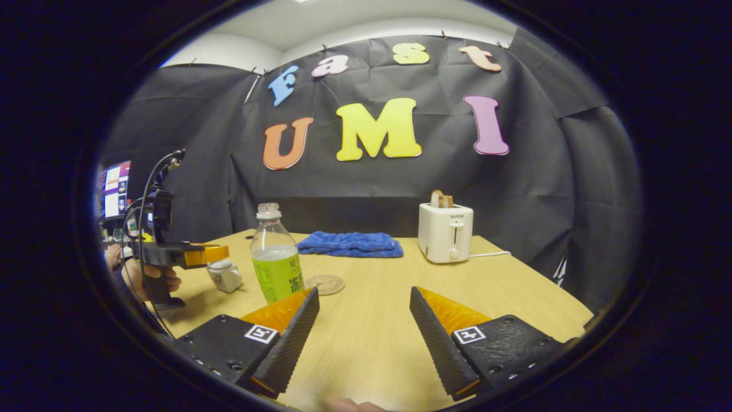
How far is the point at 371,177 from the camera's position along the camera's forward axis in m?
0.727

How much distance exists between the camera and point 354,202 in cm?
74.9

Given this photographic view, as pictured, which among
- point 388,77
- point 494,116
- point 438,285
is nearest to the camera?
point 438,285

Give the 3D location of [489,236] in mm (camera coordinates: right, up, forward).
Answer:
(485, -116, 610)

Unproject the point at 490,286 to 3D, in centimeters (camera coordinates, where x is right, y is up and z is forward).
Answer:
(26.3, -18.6, 29.9)

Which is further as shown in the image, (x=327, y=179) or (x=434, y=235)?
(x=327, y=179)

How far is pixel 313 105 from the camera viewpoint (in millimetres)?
807

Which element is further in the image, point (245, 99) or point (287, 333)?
point (245, 99)

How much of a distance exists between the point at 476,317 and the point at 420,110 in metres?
0.807

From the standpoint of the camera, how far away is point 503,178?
0.553m

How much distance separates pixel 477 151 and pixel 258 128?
1.245 metres

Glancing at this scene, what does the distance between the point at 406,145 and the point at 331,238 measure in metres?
0.499

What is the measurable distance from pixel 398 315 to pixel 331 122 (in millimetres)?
879

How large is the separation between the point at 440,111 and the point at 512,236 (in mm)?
649

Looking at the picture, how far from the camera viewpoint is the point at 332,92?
0.771 metres

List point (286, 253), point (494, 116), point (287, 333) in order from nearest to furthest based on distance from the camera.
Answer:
point (287, 333), point (286, 253), point (494, 116)

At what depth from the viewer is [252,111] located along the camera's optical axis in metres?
0.959

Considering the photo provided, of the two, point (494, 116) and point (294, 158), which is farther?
point (294, 158)

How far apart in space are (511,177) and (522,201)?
0.119 meters

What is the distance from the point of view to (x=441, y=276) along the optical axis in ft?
1.283

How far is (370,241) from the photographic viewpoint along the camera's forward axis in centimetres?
58.7

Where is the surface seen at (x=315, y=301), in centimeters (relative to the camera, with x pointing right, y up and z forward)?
(-4.3, -8.5, 13.0)

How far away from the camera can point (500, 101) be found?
50.4cm
